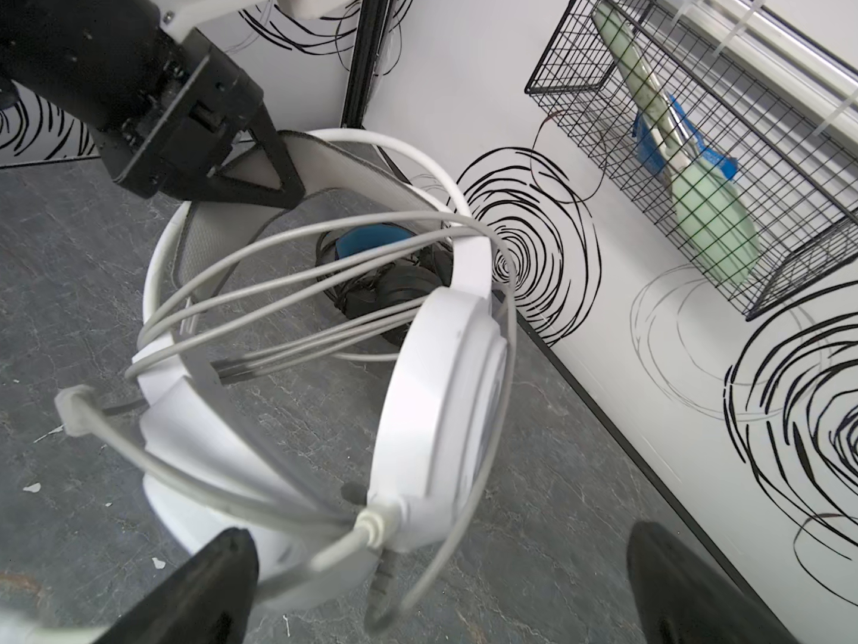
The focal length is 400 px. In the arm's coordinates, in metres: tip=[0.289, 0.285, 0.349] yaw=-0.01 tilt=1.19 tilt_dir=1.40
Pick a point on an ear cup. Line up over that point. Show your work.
Ear cup: at (437, 406)
Going straight down, the gripper lands at: (381, 577)
Error right in the picture ≈ 0.004 m
Error up in the picture ≈ 0.037 m
Picture right, in the arm's axes = (cos(yaw), sin(yaw)) = (cos(-0.01), sin(-0.01)) = (1.000, -0.010)
Picture up, in the arm's axes = (-sin(yaw), cos(yaw)) = (0.010, 1.000)
Move = error right × picture right + error up × picture up = 0.004 × (1.000, -0.010) + 0.037 × (0.010, 1.000) = (0.004, 0.037) m
Goal = tip + move = (0.289, 0.285) + (0.004, 0.037) = (0.293, 0.322) m
Length of the move = √(0.004² + 0.037²) = 0.037 m
Already lined up (within 0.02 m)? 0.037 ≥ 0.02, so no
